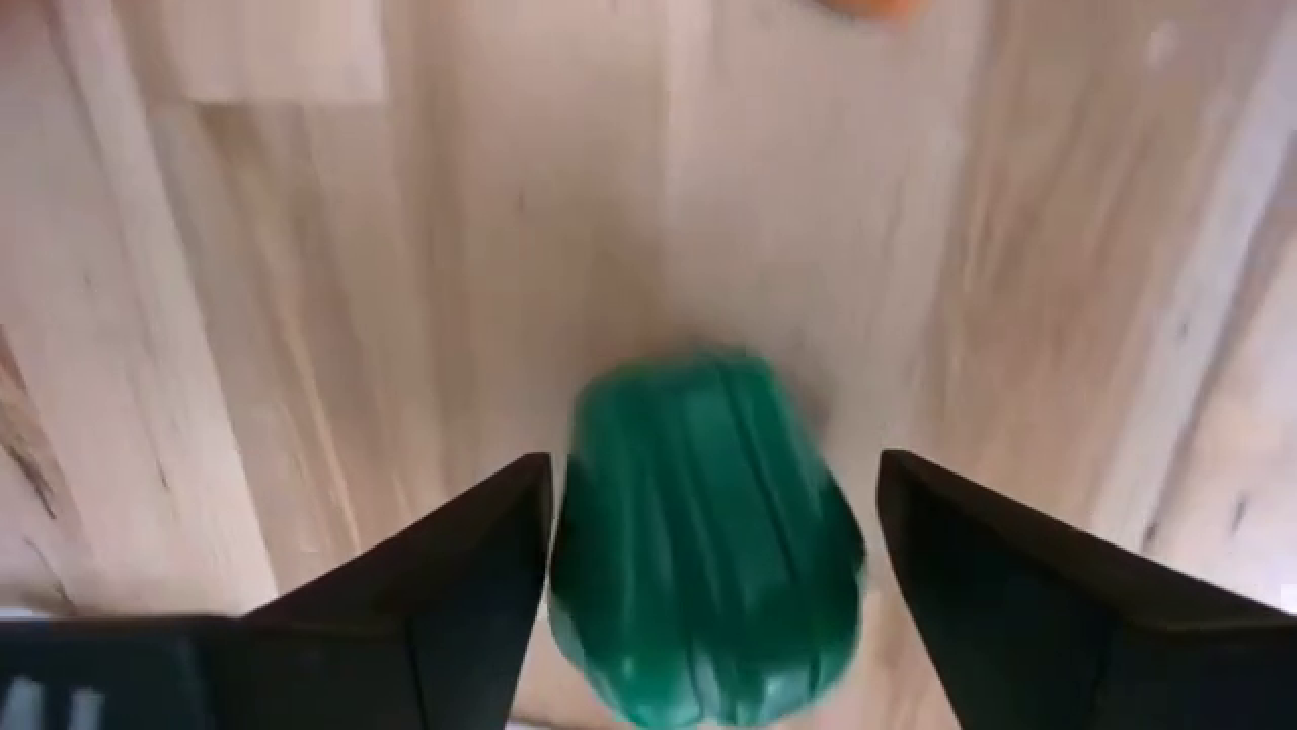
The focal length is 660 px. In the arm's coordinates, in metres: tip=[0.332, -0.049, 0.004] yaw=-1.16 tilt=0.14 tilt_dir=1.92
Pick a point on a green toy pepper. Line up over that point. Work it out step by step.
Green toy pepper: pixel (710, 564)
Spot straight below the gripper: (724, 476)
Gap right in the image: about 0.000 m
Gap up in the image: about 0.000 m
Image right, in the arm's axes = (cos(yaw), sin(yaw)) = (cos(-1.16), sin(-1.16)) = (0.399, -0.917)
Image up, in the arm's axes = (-sin(yaw), cos(yaw)) = (0.917, 0.399)
Move = gap right * image right + gap up * image up = 0.000 * (0.399, -0.917) + 0.000 * (0.917, 0.399) = (0.000, 0.000) m
New position = tip + move = (0.332, -0.049) + (0.000, 0.000) = (0.332, -0.049) m
Length of the move = sqrt(0.000^2 + 0.000^2) = 0.000 m
Already lined up (within 0.02 m)? 0.000 < 0.02, so yes
